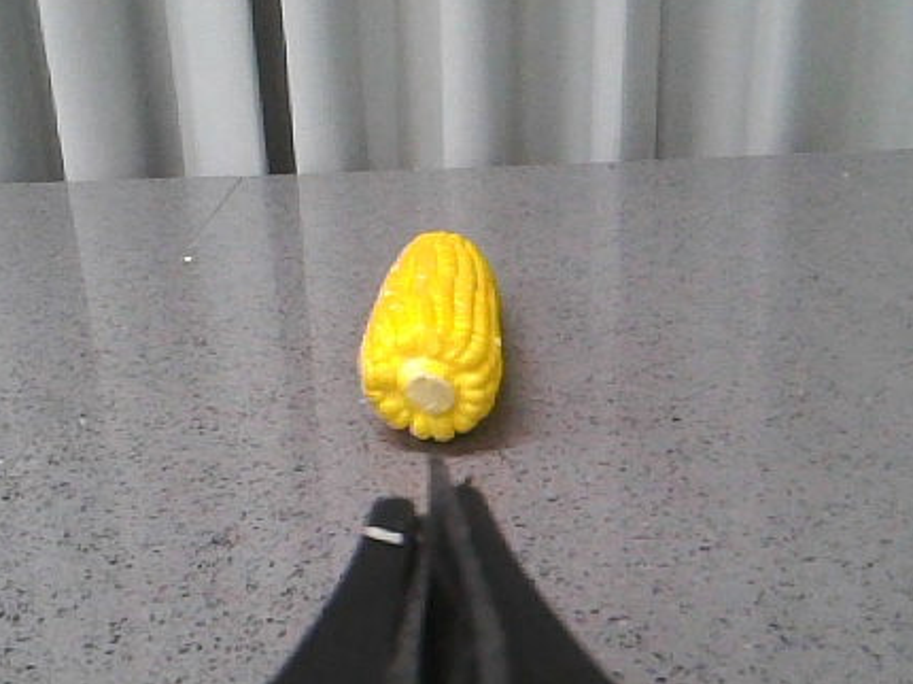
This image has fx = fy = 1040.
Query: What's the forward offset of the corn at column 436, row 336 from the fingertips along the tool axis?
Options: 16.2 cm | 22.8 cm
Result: 22.8 cm
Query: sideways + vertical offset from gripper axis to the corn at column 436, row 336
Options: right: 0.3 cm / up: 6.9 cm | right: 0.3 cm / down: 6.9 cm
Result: right: 0.3 cm / down: 6.9 cm
